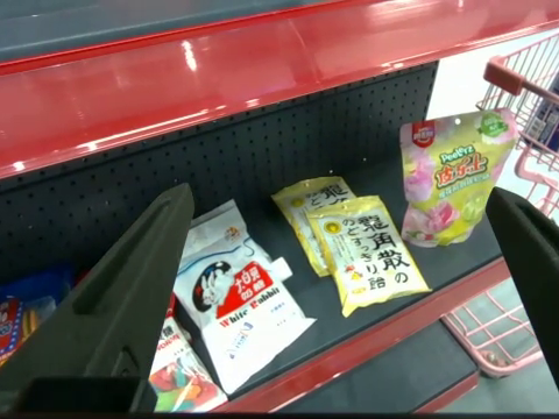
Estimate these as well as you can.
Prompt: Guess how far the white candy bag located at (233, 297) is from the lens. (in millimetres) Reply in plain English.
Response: 505 millimeters from the camera.

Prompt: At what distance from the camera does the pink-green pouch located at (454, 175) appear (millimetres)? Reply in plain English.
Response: Depth: 519 millimeters.

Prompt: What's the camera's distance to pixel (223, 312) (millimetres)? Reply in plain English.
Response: About 494 millimeters from the camera.

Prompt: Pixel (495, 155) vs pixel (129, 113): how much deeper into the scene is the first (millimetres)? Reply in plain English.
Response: Roughly 343 millimeters.

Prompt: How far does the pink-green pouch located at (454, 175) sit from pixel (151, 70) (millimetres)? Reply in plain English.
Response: Just about 464 millimeters.

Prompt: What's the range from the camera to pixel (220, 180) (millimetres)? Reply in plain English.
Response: Estimated at 621 millimeters.

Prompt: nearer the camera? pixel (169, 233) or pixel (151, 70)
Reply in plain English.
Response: Pixel (169, 233) is closer.

